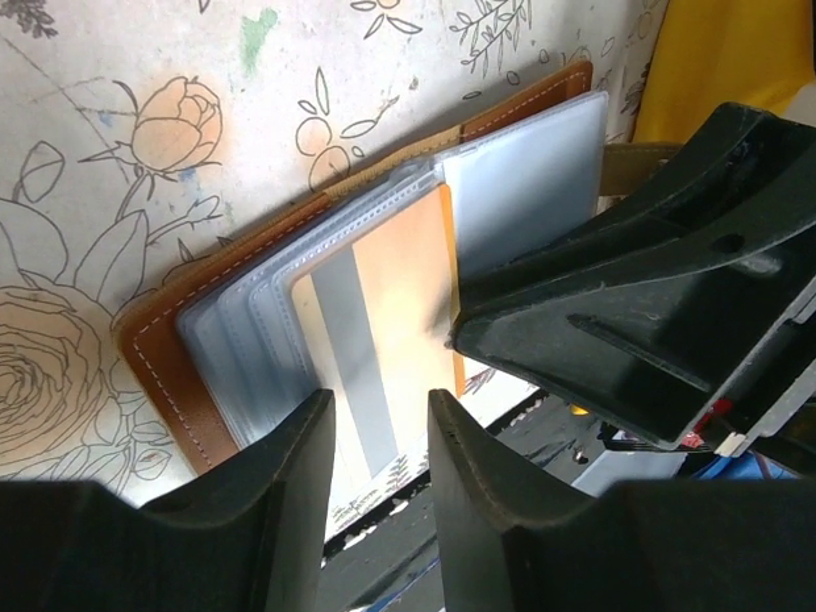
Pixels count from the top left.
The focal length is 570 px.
Suppose the card holder located at <174, 362> gets nudged to the left in the picture; would it end up more centred? -> no
If the image were cropped to keep only x < width / 2, would the part of the card holder located at <174, 362> be cut out? -> no
